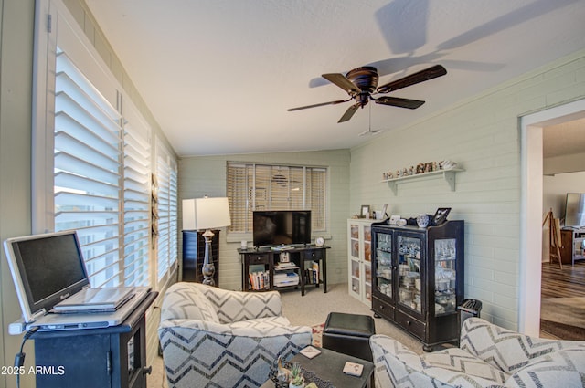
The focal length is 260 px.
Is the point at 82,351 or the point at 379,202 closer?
the point at 82,351

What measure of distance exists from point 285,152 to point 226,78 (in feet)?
9.97

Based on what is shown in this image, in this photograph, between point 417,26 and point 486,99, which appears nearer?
point 417,26

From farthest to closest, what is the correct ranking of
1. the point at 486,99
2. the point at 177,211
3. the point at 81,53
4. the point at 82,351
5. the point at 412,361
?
the point at 177,211 > the point at 486,99 > the point at 412,361 > the point at 81,53 > the point at 82,351

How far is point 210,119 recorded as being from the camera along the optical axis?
8.95ft

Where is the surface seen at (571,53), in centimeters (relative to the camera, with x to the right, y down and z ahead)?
(216, -109, 203)

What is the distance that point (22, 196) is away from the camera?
2.65 feet

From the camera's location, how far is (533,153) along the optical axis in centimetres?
241

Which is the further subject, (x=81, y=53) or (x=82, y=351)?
(x=81, y=53)

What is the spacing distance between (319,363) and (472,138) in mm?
2744

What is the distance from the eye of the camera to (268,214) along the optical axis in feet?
14.8

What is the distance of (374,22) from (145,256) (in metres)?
2.34

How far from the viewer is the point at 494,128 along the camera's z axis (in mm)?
2643

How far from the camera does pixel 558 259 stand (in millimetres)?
6539

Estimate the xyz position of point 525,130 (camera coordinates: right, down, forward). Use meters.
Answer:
(2.14, -0.59, 2.41)

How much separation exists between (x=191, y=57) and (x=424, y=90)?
2179 millimetres

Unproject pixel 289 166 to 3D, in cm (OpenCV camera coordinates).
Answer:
(-6, -54, 514)

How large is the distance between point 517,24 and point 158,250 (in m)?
3.41

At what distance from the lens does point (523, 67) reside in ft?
7.30

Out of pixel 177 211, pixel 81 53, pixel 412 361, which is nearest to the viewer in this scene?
pixel 81 53

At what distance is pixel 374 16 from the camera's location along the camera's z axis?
144 cm

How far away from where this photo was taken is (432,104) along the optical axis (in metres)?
3.03

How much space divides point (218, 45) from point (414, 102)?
1557 mm
